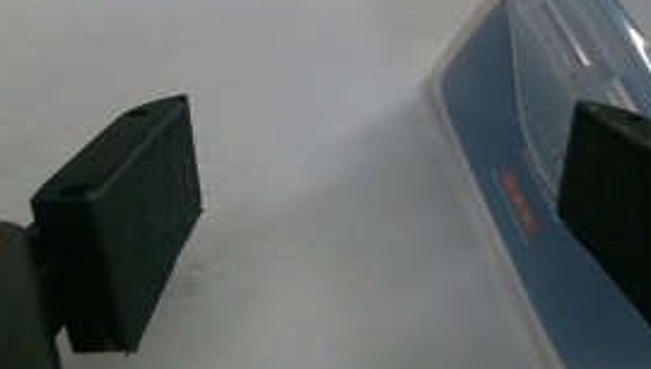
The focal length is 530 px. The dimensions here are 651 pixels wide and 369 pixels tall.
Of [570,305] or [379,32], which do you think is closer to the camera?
[570,305]

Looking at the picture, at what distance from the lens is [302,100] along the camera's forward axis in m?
0.152

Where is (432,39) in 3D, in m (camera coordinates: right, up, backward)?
(0.039, 0.052, -0.185)

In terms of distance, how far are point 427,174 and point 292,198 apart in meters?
0.044

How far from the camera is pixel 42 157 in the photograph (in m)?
0.121

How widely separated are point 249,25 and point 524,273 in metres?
0.109

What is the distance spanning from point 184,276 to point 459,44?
0.343 feet

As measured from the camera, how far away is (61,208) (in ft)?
0.222

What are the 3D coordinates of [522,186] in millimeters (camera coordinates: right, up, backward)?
(54, -1, -142)

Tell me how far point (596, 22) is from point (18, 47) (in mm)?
134

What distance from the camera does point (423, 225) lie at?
0.147m

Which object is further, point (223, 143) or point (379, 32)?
point (379, 32)

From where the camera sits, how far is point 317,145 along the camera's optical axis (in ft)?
0.481

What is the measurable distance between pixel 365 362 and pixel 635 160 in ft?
0.241

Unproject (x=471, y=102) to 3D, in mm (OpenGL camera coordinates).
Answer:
(45, 25, -157)

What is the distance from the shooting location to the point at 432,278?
140mm

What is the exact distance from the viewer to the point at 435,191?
0.504 feet

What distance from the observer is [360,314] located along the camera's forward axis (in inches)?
5.07

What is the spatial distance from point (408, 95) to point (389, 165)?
2.9cm

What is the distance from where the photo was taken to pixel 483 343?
13.6cm
